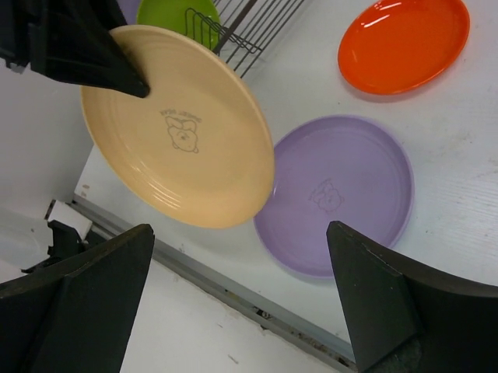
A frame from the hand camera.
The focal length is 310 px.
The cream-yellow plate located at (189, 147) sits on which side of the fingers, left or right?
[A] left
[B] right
A
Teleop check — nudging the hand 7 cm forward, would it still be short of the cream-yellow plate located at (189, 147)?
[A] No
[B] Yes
B
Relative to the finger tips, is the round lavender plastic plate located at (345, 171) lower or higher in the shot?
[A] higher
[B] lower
A
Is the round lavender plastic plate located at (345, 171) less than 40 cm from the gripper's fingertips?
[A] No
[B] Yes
B
